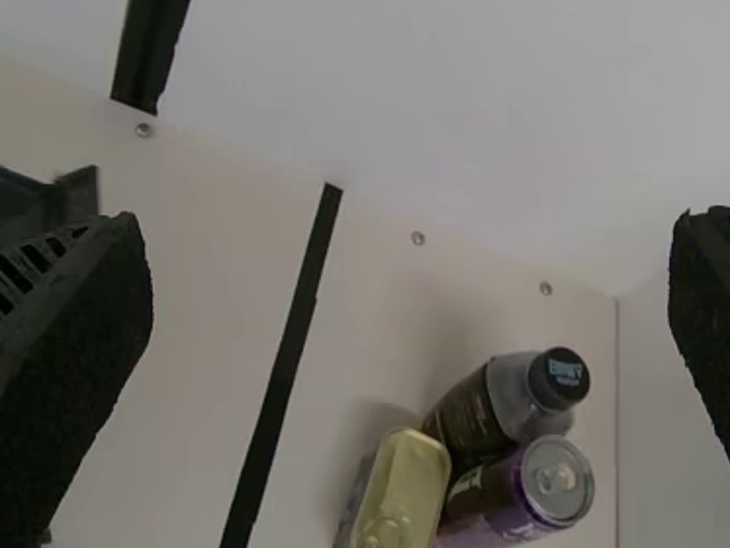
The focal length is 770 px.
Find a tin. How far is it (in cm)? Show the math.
Location: (396, 509)
Endpoints: (364, 491), (437, 520)
Size in the image = sqrt((437 - 364)^2 + (520 - 491)^2) = 79 px
Actual size: about 5.6 cm
Depth = focal length * actual size / size in the image = 770 * 5.6 / 79 = 54.6 cm
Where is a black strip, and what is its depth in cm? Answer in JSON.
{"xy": [278, 400], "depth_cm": 57.7}
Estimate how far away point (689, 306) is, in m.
0.107
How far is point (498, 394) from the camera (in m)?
0.525
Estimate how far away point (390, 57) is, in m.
0.578
